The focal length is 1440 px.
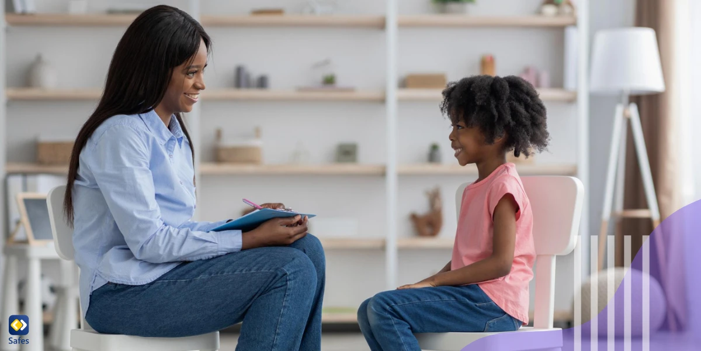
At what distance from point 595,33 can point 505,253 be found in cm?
513

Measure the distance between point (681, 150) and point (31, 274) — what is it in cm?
331

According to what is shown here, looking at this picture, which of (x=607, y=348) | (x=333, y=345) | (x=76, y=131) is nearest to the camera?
(x=607, y=348)

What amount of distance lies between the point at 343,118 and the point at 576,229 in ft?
15.1

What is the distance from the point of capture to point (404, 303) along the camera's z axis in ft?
9.90

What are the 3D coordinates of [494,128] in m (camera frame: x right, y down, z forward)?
(0.35, -0.11, 3.45)

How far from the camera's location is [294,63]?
783 cm

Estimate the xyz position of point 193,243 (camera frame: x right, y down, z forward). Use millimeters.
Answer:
(-314, 135, 2879)

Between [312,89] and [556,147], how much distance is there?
141cm

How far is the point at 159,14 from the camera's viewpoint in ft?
9.93

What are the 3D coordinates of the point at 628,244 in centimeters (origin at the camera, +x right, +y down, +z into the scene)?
(117, 29, 605)

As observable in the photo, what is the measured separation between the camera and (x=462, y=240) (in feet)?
11.2

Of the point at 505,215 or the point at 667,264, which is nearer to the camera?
the point at 505,215

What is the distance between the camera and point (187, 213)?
3152 millimetres

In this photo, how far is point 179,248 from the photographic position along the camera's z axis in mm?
2855

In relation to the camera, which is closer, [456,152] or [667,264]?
[456,152]

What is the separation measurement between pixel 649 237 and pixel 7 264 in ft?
10.5

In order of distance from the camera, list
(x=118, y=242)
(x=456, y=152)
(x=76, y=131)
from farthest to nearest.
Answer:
(x=76, y=131) > (x=456, y=152) > (x=118, y=242)

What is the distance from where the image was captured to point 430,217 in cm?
769

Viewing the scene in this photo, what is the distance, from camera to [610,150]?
7977 mm

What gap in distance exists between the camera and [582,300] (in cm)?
647

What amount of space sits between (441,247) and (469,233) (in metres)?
4.31

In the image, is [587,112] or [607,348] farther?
[587,112]
